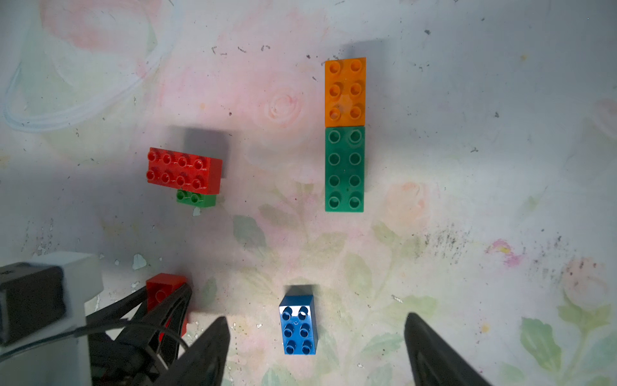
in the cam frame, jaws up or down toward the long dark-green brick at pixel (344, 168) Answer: up
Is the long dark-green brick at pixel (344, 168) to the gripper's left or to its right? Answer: right
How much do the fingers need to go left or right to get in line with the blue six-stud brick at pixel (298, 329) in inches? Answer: left 0.6
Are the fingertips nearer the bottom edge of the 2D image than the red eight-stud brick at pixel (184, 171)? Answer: yes
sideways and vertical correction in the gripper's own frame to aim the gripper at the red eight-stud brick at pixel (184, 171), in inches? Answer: left 4.7 and up 0.8
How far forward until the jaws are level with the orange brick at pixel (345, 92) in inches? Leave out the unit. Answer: 5.0
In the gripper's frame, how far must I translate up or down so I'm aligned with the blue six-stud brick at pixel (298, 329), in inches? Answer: down 4.5
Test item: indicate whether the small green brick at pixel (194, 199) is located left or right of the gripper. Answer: left
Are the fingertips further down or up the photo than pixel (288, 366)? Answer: up
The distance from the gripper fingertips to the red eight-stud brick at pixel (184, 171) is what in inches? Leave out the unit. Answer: 6.9
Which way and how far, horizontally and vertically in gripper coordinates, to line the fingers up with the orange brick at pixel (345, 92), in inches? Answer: right 1.0 and up 3.2
